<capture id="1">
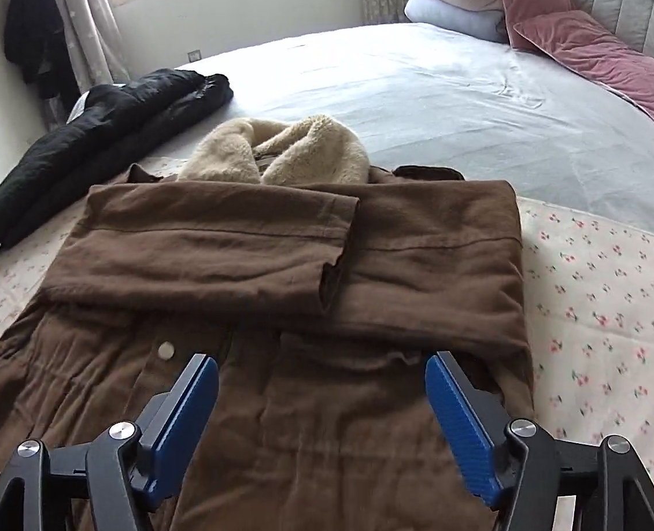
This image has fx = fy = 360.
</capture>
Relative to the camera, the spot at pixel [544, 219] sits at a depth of 15.6 inches.
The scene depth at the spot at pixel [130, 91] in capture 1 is 24.3 inches.
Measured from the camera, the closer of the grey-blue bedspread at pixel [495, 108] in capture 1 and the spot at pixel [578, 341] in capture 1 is the spot at pixel [578, 341] in capture 1.
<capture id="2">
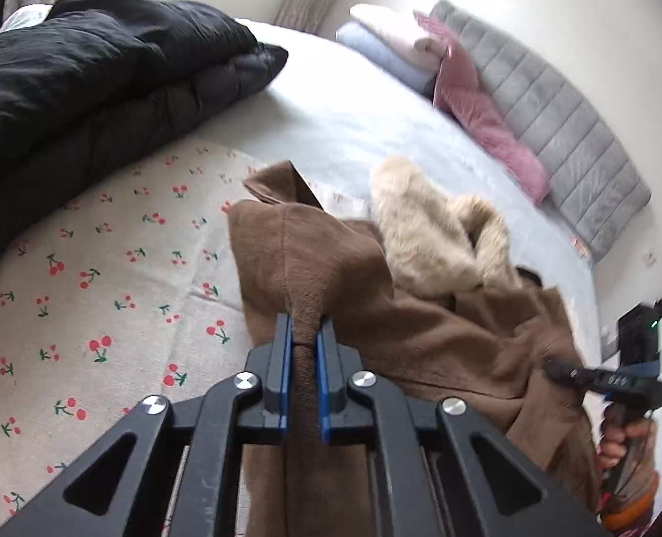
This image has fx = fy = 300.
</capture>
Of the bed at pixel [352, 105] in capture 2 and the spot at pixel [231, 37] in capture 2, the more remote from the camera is the bed at pixel [352, 105] in capture 2.
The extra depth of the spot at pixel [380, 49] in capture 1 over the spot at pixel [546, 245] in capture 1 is 25.0 inches.
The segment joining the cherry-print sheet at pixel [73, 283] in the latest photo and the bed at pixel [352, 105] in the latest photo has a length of 24.1 inches.
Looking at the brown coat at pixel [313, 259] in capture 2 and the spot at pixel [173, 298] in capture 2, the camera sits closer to the brown coat at pixel [313, 259] in capture 2.
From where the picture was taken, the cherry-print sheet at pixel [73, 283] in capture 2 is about 5.0 inches away.
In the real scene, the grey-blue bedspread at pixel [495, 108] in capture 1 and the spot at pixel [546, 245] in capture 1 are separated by 16.3 inches, point to point.
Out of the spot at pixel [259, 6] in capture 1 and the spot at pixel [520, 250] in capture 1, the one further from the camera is the spot at pixel [259, 6] in capture 1.
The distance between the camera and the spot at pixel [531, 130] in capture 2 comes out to 47.5 inches.
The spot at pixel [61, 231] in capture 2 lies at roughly 5.3 inches from the camera.
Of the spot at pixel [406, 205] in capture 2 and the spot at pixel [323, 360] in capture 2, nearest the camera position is the spot at pixel [323, 360] in capture 2.
